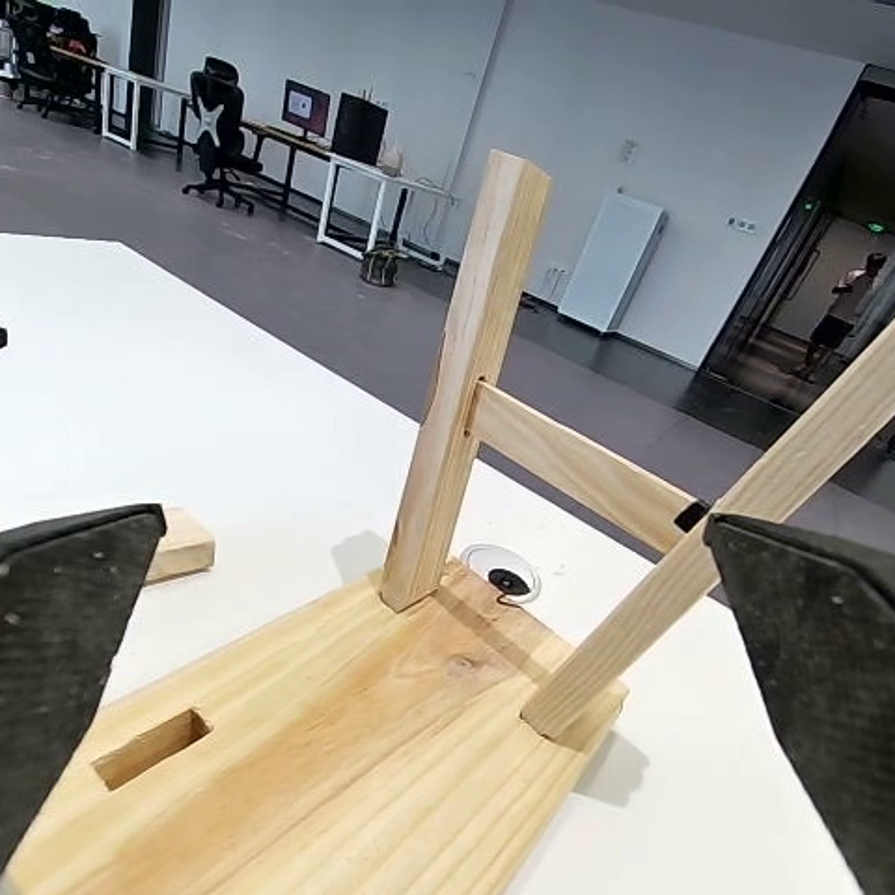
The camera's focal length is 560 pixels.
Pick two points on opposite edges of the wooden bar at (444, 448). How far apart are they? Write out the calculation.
True span ≈ 21.1 cm
Opposite edges: (401, 609), (523, 161)
Span in the image = sqrt((523 - 401)^2 + (609 - 161)^2) = 464 px
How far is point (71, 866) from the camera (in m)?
0.16
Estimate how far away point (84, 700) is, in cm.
7.4
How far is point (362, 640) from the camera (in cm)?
26.8
